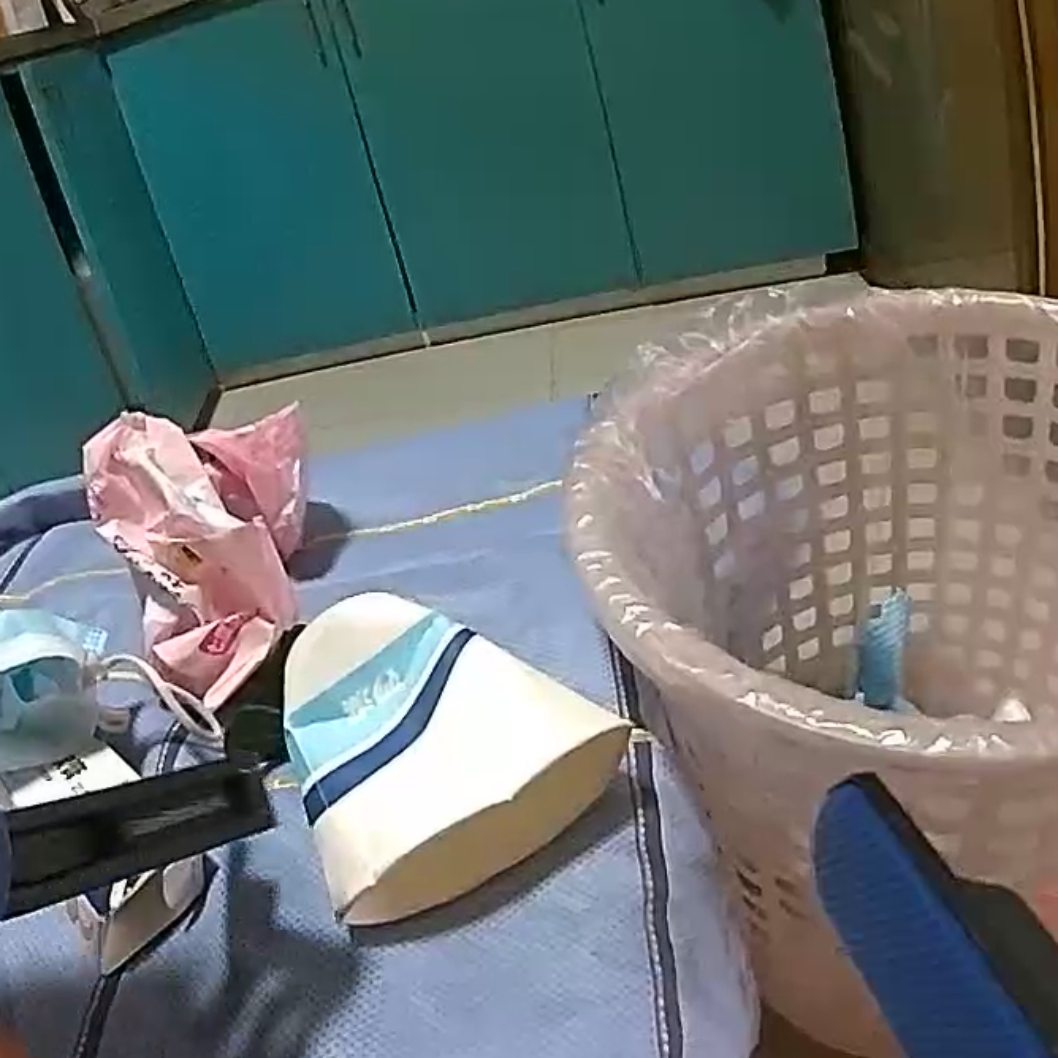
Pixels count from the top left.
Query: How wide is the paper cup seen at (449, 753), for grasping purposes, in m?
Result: I'd estimate 0.086 m.
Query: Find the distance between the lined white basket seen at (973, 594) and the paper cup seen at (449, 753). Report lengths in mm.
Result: That's roughly 319 mm.
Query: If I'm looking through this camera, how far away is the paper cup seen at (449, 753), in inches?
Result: 10.2 in, roughly.
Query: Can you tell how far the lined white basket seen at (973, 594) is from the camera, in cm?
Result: The lined white basket seen at (973, 594) sits about 43.1 cm away.
